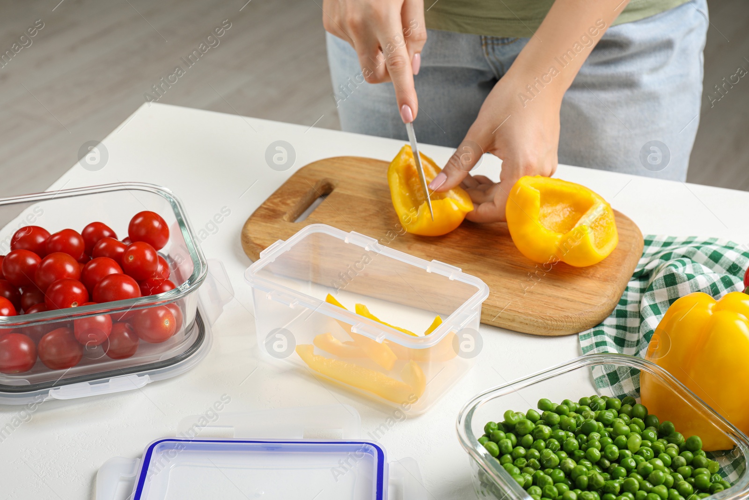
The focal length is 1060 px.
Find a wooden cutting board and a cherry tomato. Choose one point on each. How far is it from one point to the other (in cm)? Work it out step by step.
Wooden cutting board: at (460, 250), depth ≈ 83.5 cm
Cherry tomato: at (115, 288), depth ≈ 68.6 cm
Offset in the image plane ≈ 23.7 cm
Depth offset = 83.5 - 68.6 = 14.9 cm
Distance = √(offset in the image plane² + depth offset²) = √(23.7² + 14.9²) = 28.0 cm
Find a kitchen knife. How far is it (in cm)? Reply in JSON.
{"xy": [419, 166], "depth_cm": 83.2}
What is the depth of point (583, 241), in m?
0.78
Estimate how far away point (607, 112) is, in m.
0.99
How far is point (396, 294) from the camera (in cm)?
78.0
